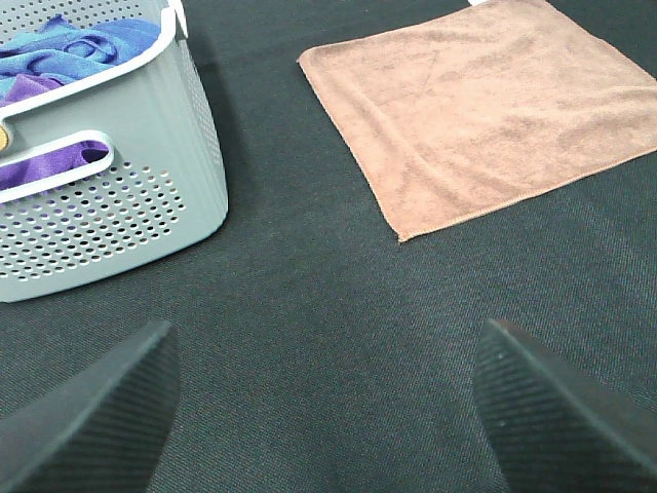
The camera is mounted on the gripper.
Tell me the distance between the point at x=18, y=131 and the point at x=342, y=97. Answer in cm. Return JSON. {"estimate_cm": 35}
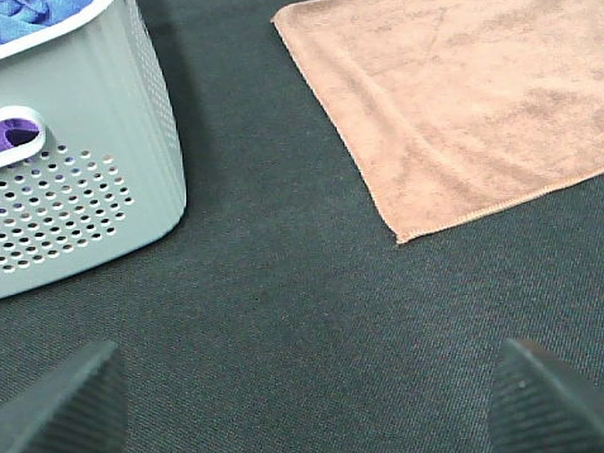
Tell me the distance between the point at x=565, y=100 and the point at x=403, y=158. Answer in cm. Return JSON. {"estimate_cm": 15}
